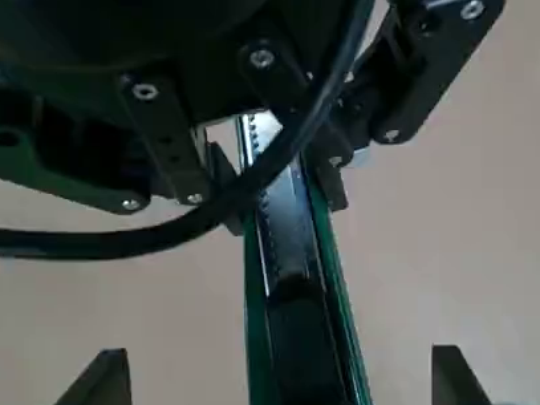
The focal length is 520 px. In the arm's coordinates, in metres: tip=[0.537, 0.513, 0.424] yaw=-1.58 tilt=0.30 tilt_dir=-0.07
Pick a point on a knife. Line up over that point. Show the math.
Knife: pixel (300, 353)
Where the gripper would land: (285, 349)
Offset right in the picture ~ 0.004 m
Offset up in the picture ~ 0.001 m
Picture right, in the arm's axes = (cos(yaw), sin(yaw)) = (cos(-1.58), sin(-1.58)) = (-0.009, -1.000)
Picture up, in the arm's axes = (-sin(yaw), cos(yaw)) = (1.000, -0.009)
Move = offset right * picture right + offset up * picture up = 0.004 * (-0.009, -1.000) + 0.001 * (1.000, -0.009) = (0.001, -0.004) m
Target = tip + move = (0.537, 0.513) + (0.001, -0.004) = (0.538, 0.509) m
Distance to move = sqrt(0.001**2 + (-0.004)**2) = 0.004 m
Already lined up (within 0.02 m)? 0.004 < 0.02, so yes
